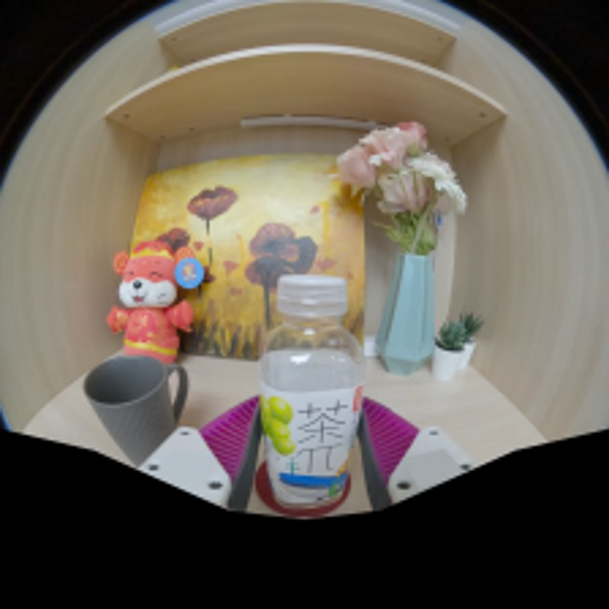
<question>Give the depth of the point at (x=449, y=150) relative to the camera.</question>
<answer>Close to 40.6 centimeters.</answer>
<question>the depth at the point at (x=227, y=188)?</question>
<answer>Its depth is about 41.0 centimeters.</answer>
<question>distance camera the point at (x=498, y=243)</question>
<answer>About 30.9 centimeters.</answer>
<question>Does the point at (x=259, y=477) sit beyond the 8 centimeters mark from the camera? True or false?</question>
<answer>True.</answer>
